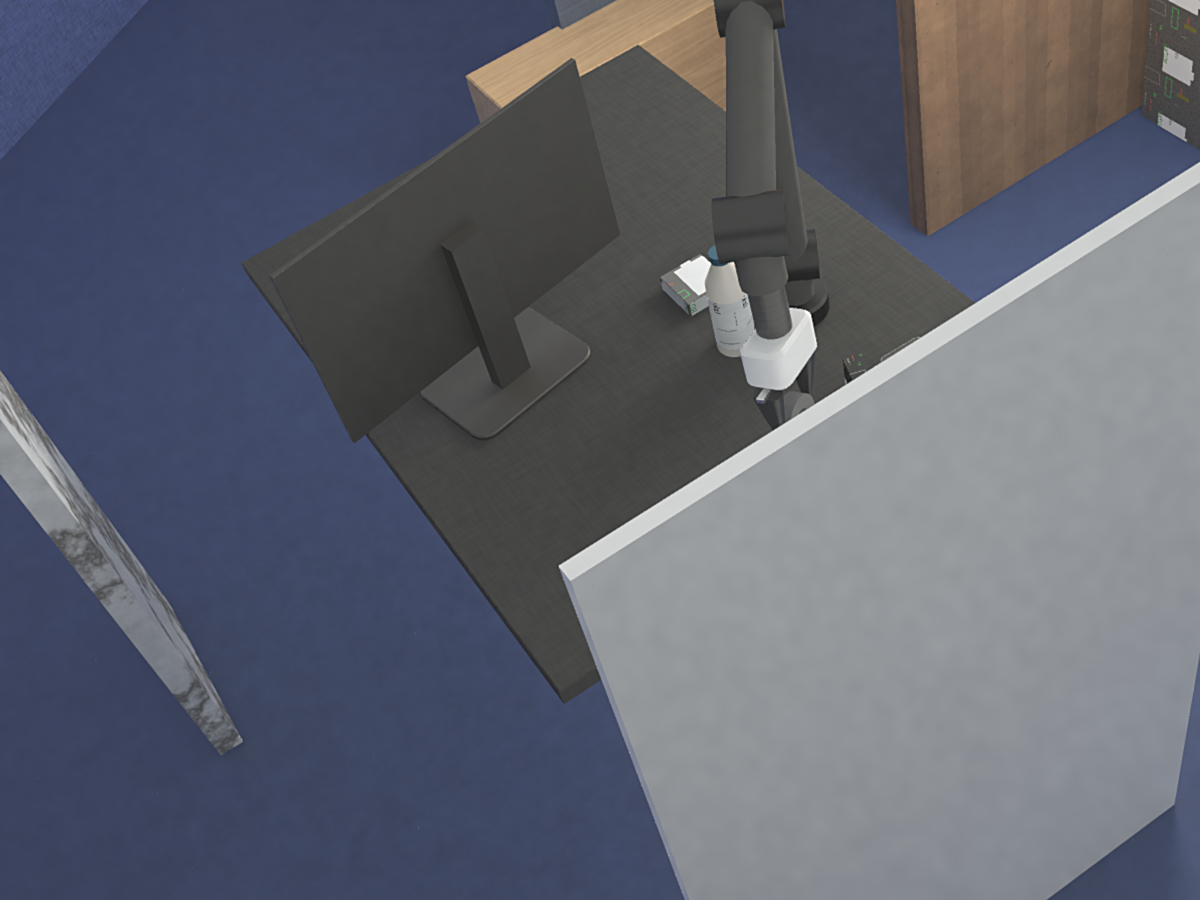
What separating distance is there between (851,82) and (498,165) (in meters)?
2.046

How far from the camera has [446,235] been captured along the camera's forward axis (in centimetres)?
201.9

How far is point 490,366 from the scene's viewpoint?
85.73 inches

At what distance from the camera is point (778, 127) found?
186.3 cm

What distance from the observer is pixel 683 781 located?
1.580 metres

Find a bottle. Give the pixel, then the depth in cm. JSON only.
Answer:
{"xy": [727, 306], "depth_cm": 209.1}

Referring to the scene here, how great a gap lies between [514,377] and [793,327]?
2.062ft

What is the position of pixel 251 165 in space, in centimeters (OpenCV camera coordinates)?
(-93.9, -76.6, 413.0)

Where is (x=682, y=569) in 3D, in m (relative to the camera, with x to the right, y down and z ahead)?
(0.073, 0.106, 1.355)

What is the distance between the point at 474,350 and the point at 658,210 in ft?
1.258

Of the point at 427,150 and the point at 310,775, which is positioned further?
the point at 427,150

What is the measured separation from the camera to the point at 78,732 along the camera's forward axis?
3.019 metres

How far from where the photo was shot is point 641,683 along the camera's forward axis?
1.428 meters

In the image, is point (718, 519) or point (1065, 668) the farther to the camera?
point (1065, 668)

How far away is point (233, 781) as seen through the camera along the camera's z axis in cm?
287.2

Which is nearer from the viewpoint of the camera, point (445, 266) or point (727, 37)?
point (727, 37)

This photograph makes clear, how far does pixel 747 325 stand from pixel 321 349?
1.927ft

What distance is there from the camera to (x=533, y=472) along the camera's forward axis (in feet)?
6.898
